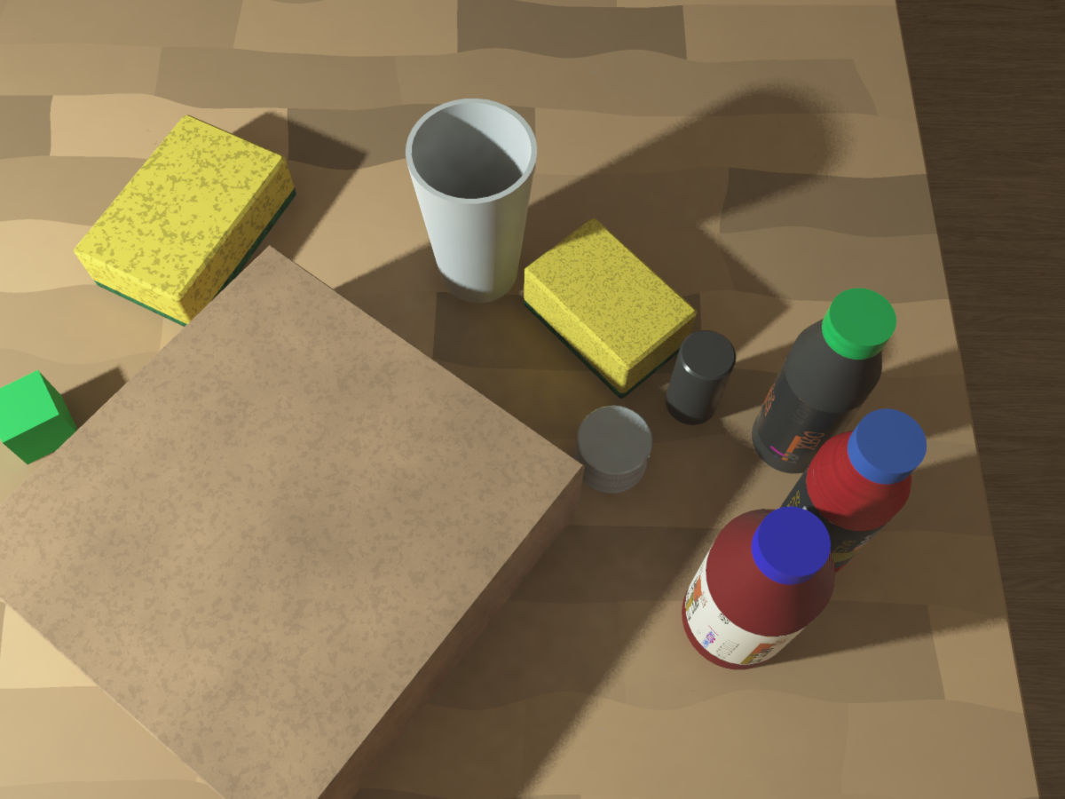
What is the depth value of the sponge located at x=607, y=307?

58.1 centimetres.

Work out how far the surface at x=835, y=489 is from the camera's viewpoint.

46.9 centimetres.

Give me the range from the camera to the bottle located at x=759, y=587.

44.4 centimetres.

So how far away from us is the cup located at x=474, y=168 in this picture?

58.9 centimetres.

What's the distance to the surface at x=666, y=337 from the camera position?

57.6 centimetres.

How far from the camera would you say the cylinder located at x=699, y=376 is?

54.1 centimetres.

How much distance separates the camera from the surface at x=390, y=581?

48.5 centimetres.

